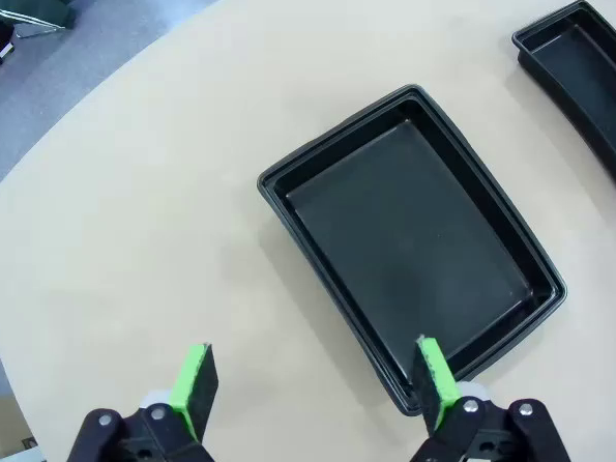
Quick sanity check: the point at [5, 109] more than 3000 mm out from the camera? no
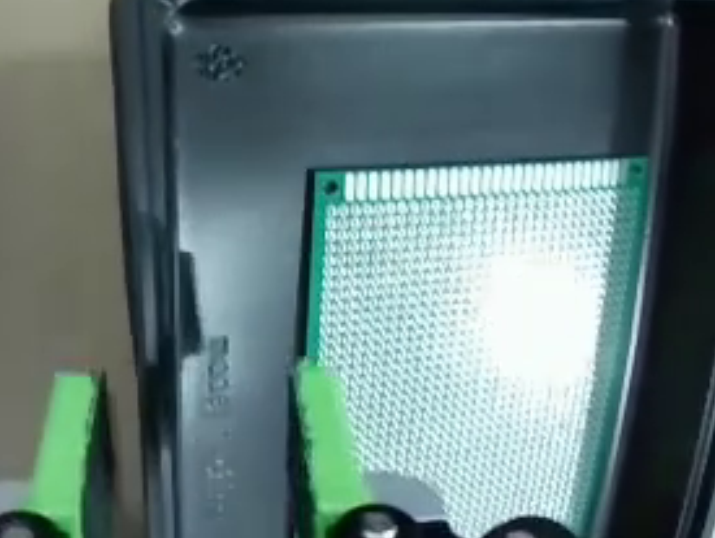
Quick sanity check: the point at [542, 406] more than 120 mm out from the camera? yes
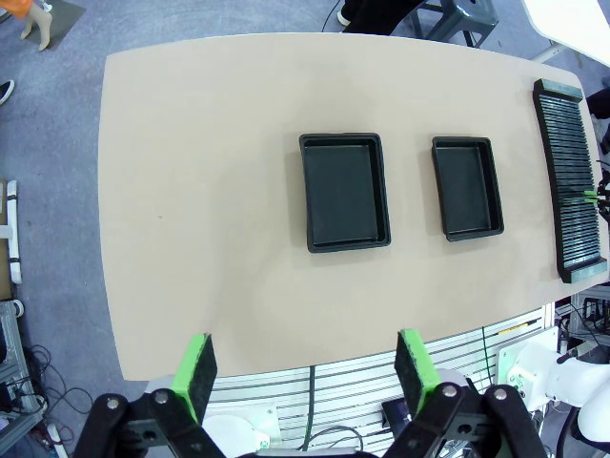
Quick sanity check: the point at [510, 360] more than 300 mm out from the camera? yes
